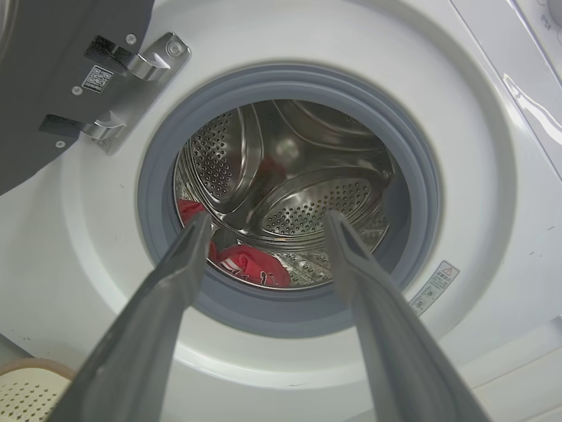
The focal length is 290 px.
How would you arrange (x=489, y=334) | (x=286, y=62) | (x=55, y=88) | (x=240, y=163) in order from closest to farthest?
1. (x=55, y=88)
2. (x=286, y=62)
3. (x=489, y=334)
4. (x=240, y=163)

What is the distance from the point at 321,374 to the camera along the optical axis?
0.42 metres

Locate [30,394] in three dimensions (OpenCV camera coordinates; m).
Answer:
(-0.339, 0.249, 0.365)

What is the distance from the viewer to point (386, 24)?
245 mm

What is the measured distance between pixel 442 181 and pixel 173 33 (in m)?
0.30

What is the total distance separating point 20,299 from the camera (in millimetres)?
382

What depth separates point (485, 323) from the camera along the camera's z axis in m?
0.35

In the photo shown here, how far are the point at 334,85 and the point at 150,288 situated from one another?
0.828 ft

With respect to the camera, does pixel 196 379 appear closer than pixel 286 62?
No

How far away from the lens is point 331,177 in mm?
718

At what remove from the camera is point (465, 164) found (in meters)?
0.29

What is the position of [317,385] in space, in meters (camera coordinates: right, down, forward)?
(0.052, 0.250, 0.416)

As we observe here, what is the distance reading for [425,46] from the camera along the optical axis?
0.25 metres

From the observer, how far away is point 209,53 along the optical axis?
0.868ft

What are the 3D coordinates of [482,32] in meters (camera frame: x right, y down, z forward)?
(0.168, -0.149, 0.232)

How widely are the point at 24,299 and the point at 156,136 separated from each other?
0.32 m

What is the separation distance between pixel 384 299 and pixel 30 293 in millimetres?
492

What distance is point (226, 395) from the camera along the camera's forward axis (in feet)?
1.43

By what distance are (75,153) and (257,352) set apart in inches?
13.86

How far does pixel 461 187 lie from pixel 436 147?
53mm

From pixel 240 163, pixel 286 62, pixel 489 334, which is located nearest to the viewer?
pixel 286 62

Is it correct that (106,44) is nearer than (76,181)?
Yes
